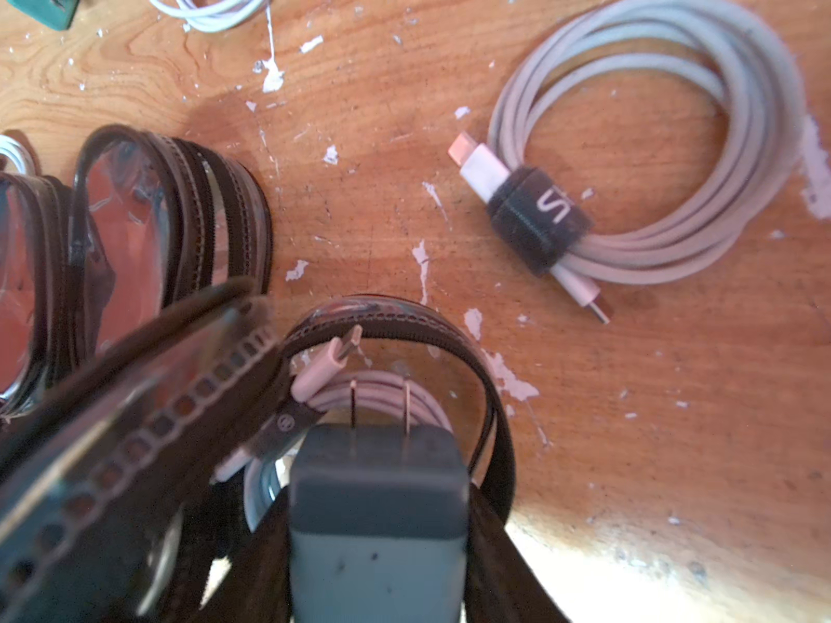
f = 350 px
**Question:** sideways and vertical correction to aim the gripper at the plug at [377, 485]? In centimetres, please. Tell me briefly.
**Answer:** I'd say 0.1 cm to the left and 2.5 cm up.

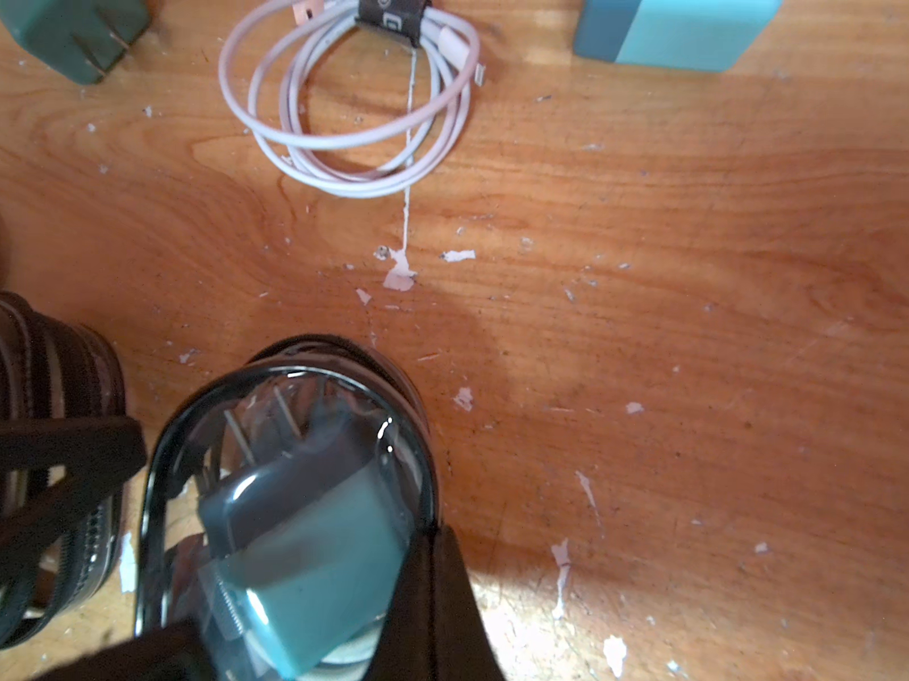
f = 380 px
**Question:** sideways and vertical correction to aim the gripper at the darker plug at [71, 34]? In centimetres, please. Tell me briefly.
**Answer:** I'd say 13.6 cm to the left and 11.7 cm up.

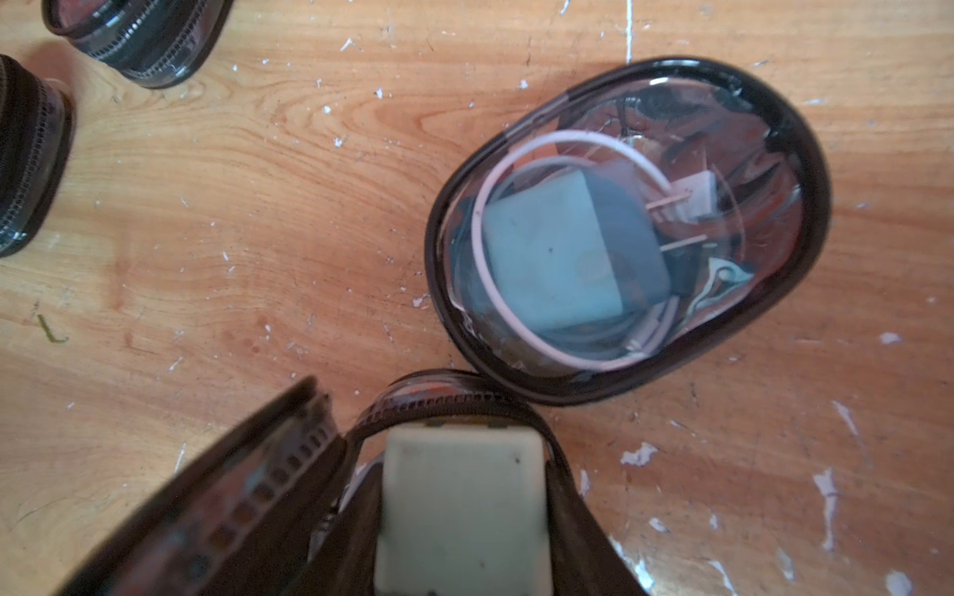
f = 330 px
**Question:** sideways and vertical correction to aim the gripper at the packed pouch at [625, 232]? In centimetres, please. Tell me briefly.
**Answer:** I'd say 4.2 cm to the right and 6.0 cm up.

